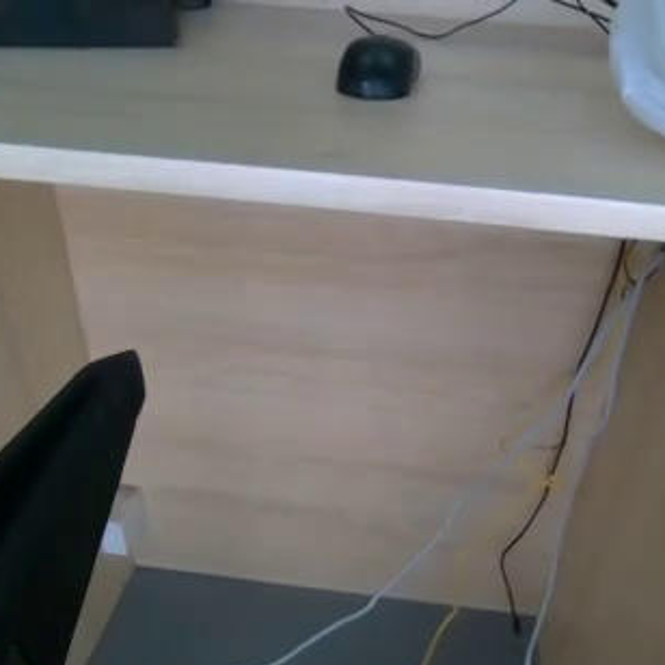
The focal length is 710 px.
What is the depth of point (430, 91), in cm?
47.7
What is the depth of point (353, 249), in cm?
84.9
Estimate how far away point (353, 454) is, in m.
1.048
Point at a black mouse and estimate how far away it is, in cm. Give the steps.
Location: (378, 68)
Edges: (340, 66), (419, 66)
Size in the image = 419 - 340 = 79 px
True size ≈ 5.3 cm
Depth = focal length × true size / size in the image = 710 × 5.3 / 79 = 47.6 cm
